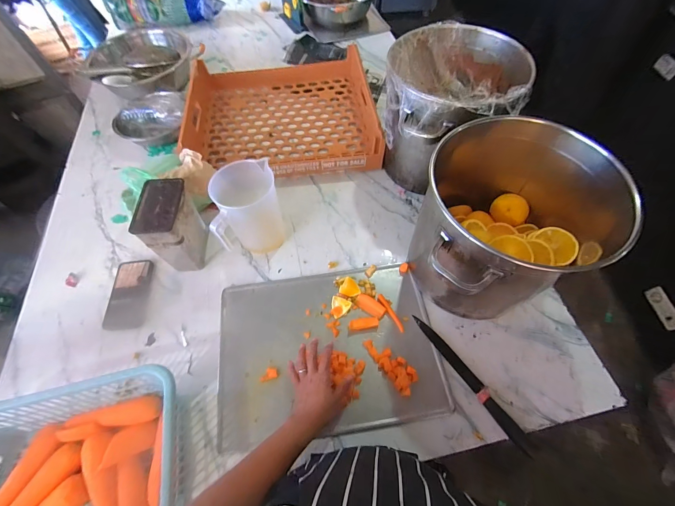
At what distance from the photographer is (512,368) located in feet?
1.989

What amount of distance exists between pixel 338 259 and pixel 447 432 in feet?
1.371

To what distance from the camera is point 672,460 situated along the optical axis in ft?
3.266

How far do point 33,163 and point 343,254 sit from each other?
2.083 metres

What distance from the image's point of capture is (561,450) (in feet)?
3.533

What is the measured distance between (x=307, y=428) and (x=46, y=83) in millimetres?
2225

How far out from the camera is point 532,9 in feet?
4.843

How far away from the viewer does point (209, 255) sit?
753 mm

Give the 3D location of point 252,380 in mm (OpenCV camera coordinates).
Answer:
(-172, 257, 603)

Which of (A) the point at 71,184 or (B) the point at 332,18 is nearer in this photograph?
(A) the point at 71,184

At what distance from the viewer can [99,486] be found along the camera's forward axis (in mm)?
494

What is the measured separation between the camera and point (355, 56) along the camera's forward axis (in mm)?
1041

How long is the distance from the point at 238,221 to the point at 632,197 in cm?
68.9

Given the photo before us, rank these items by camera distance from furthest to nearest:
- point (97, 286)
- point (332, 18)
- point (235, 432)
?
1. point (332, 18)
2. point (97, 286)
3. point (235, 432)

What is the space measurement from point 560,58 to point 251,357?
1.728m

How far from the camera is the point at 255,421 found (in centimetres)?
56.6

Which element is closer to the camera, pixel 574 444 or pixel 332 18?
pixel 574 444

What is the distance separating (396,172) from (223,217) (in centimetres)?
47.9

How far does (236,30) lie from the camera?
1303mm

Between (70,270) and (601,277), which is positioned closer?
(70,270)

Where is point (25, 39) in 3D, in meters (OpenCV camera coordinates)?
(-1.526, -1.043, 1.460)

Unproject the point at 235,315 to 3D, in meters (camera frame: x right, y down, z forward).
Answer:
(-0.227, 0.139, 0.664)

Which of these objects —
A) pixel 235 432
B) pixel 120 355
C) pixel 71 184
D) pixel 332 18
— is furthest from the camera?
pixel 332 18
